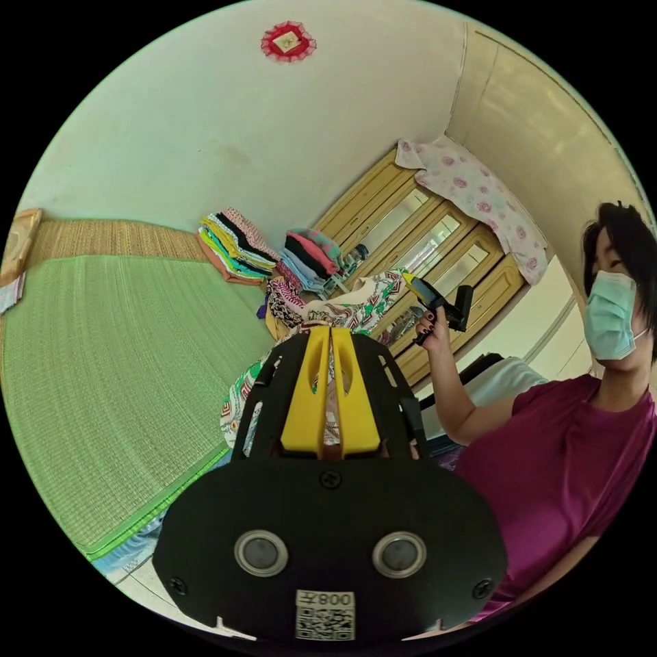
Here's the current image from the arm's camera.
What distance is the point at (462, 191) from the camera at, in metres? 1.31
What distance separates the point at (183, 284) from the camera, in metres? 0.72
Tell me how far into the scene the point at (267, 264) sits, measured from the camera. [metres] 1.18
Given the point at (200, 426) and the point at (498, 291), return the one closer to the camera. point at (200, 426)
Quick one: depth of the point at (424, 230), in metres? 1.70
